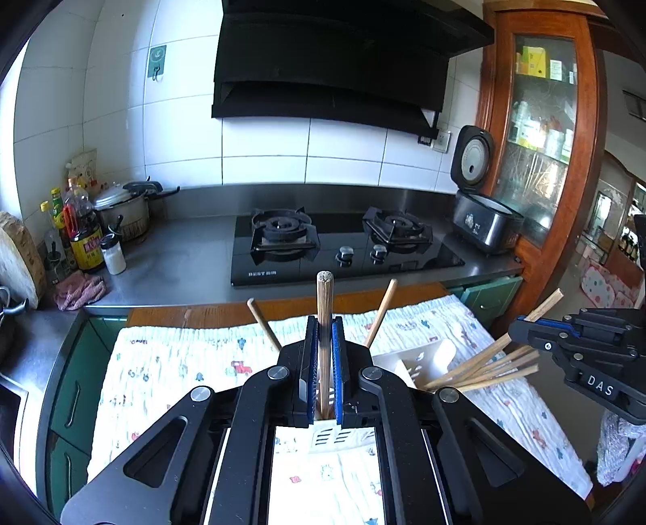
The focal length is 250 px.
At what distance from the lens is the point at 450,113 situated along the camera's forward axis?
3.049ft

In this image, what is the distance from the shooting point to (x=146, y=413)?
25.1 centimetres

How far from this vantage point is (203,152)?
78.5cm

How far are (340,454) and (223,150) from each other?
37.46 inches

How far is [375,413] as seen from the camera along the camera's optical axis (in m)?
0.067

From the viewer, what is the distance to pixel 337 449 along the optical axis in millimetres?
254

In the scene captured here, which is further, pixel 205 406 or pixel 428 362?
pixel 428 362

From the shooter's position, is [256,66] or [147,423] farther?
[256,66]

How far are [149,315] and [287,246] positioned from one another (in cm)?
42.6

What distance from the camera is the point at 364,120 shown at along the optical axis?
82.3 centimetres

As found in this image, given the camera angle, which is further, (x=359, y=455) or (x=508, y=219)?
(x=508, y=219)

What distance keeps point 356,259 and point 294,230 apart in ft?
0.671

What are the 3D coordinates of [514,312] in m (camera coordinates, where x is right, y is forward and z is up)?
(0.876, 0.892, -0.240)

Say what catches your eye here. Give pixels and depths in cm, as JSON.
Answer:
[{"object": "wooden chopstick", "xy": [324, 323], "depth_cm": 11.9}, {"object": "white slotted holder", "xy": [420, 360], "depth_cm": 27.9}]

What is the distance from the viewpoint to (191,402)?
0.200 feet

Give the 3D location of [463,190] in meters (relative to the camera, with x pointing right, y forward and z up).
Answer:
(0.608, 0.947, 0.312)

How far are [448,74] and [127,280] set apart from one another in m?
1.472

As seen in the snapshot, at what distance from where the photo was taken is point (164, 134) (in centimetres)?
69.6
